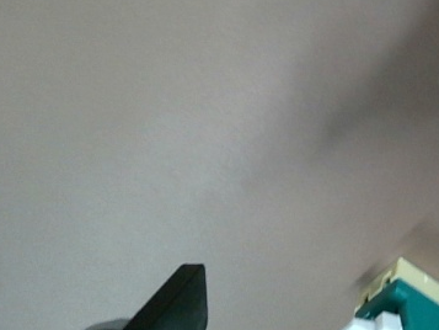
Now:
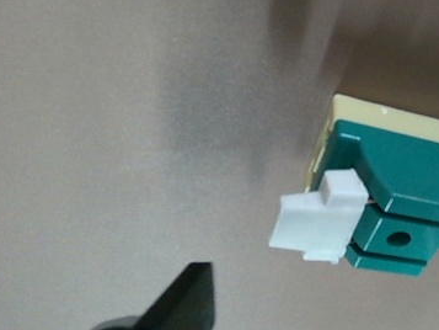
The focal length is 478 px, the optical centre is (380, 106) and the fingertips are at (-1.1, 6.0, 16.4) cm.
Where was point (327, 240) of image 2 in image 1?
out of view
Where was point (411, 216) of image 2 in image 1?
out of view
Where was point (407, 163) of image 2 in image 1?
[430, 322]
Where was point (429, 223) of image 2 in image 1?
out of view
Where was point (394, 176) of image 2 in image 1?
[420, 329]
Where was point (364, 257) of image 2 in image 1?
out of view
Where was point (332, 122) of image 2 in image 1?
[393, 277]
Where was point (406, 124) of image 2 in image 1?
[436, 294]
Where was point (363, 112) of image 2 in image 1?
[413, 277]
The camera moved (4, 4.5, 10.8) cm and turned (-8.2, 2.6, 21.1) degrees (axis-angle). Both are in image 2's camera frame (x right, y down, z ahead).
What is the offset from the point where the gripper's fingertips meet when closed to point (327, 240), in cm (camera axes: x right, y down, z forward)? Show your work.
Same point in image 1: out of view, so can't triangulate
Depth by eye ≈ 16.0 cm
Right of the camera = (x − centre x) × depth ÷ focal length = (327 − 380) × 16.0 ÷ 478 = -1.8 cm
Down from the camera = (y − centre y) × depth ÷ focal length = (240 − 106) × 16.0 ÷ 478 = 4.5 cm
Offset = (right, down, depth) − fingertips = (-1.8, 4.5, 16.0) − (-1.1, 6.0, 16.4) = (-0.7, -1.5, -0.4) cm
If I closed now, would that point be between the fingertips? maybe
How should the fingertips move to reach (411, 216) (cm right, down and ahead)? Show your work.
Same point in image 1: out of view, so can't triangulate
Depth by eye ≈ 15.9 cm
Right of the camera = (x − centre x) × depth ÷ focal length = (411 − 380) × 15.9 ÷ 478 = 1.0 cm
Down from the camera = (y − centre y) × depth ÷ focal length = (216 − 106) × 15.9 ÷ 478 = 3.7 cm
Offset = (right, down, depth) − fingertips = (1.0, 3.7, 15.9) − (-1.1, 6.0, 16.4) = (2.1, -2.3, -0.5) cm
If I closed now, would that point be between the fingertips? no
